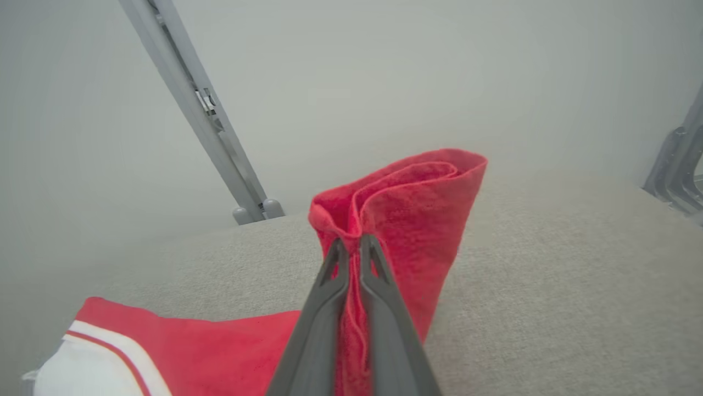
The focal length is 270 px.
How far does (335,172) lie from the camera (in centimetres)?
60.8

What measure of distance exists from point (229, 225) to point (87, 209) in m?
0.334

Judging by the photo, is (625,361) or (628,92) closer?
(625,361)

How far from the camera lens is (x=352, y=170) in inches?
23.80

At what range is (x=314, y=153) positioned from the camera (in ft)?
1.899

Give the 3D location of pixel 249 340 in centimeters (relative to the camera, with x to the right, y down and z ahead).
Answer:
(-7.0, 8.4, 18.6)

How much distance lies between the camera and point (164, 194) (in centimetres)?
61.9

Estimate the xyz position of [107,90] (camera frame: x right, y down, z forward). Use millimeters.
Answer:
(-449, -238, 482)

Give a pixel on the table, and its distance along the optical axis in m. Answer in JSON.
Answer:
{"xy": [549, 275], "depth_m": 0.210}

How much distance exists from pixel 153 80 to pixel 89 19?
0.122m

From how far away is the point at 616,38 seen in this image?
1.455ft

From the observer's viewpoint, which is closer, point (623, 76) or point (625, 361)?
point (625, 361)

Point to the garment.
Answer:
[417, 219]

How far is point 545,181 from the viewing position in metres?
0.308

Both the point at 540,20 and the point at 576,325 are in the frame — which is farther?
the point at 540,20

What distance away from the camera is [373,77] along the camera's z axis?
48.9 cm

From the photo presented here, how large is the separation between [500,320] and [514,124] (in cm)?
49.4

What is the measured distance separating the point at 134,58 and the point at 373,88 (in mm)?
422

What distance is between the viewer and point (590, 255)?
0.712ft

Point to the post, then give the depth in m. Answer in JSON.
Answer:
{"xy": [192, 99], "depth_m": 0.505}
